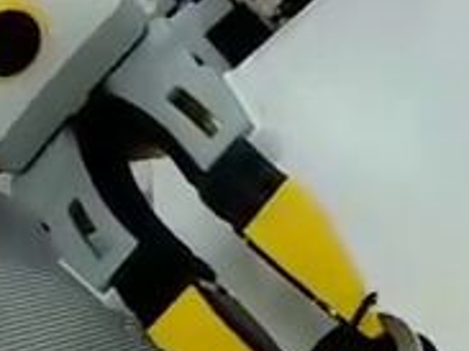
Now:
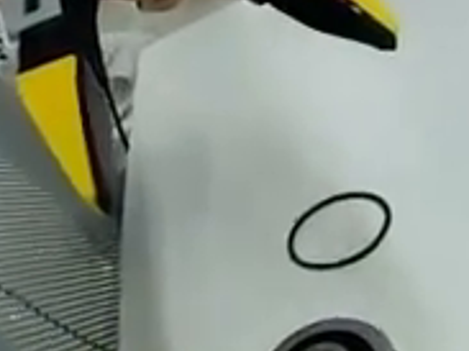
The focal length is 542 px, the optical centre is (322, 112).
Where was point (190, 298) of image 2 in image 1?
hidden
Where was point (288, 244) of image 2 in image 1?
hidden
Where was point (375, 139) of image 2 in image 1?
[371, 150]
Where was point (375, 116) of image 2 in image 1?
[368, 130]
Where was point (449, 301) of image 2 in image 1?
[466, 272]
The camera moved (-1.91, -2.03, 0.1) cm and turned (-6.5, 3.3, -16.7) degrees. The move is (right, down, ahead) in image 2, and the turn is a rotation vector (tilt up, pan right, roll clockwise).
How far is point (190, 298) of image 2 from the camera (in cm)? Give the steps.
Same point in image 1: hidden, so can't triangulate
Depth ≈ 21.1 cm
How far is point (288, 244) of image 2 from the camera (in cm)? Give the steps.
Same point in image 1: hidden, so can't triangulate
Depth ≈ 22.0 cm
